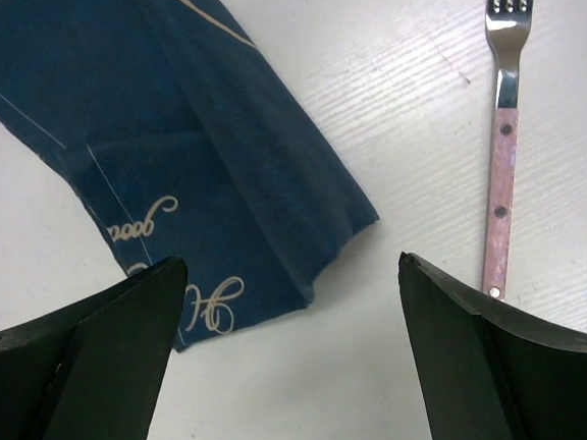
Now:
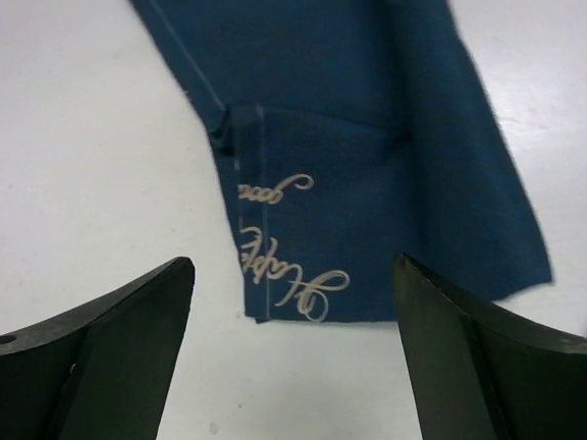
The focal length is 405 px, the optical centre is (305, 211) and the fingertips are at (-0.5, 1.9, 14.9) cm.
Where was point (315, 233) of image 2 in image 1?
[198, 249]
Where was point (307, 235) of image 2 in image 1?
[191, 254]
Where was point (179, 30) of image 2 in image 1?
[10, 95]
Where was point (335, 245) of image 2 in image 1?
[221, 254]
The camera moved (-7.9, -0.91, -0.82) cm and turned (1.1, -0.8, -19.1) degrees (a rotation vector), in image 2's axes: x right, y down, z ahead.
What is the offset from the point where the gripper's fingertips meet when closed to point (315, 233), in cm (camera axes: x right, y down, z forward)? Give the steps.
Match in image 1: (198, 249)
Lens distortion: small
With the camera's turn undone = (198, 249) rotated by (-1.1, 0.8, 19.1) degrees = (196, 220)
Disparity in x = 196 - 315 = -119 px
Pixels from centre = 196 - 305 = -109 px
Depth = (focal length * move right - pixels from centre * move ahead) / disparity = (405 * (-7.9) - (-109) * (-0.82)) / (-119) = (-3199.5 - 89.38) / (-119) = -3288.88 / (-119) = 27.6 cm
Right of the camera = (x - centre x) * depth / focal length = (315 - 305) * 27.6 / 405 = 0.7 cm
Down from the camera = (y - centre y) * depth / focal length = (233 - 211) * 27.6 / 405 = 1.5 cm
From the fingertips = (right, down, depth) - fingertips = (0.7, 1.5, 27.6) - (-0.5, 1.9, 14.9) = (1.2, -0.4, 12.7) cm
Would closing now pinch that exact spot? no
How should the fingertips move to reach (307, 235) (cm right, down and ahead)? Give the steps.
Match in image 1: (191, 254)
Lens distortion: small
With the camera's turn undone = (191, 254) rotated by (-1.1, 0.8, 19.1) degrees = (188, 223)
Disparity in x = 188 - 307 = -119 px
Pixels from centre = 188 - 305 = -117 px
Depth = (focal length * move right - pixels from centre * move ahead) / disparity = (405 * (-7.9) - (-117) * (-0.82)) / (-119) = (-3199.5 - 95.94) / (-119) = -3295.44 / (-119) = 27.7 cm
Right of the camera = (x - centre x) * depth / focal length = (307 - 305) * 27.7 / 405 = 0.1 cm
Down from the camera = (y - centre y) * depth / focal length = (235 - 211) * 27.7 / 405 = 1.6 cm
From the fingertips = (right, down, depth) - fingertips = (0.1, 1.6, 27.7) - (-0.5, 1.9, 14.9) = (0.6, -0.3, 12.8) cm
Would closing now pinch that exact spot? no
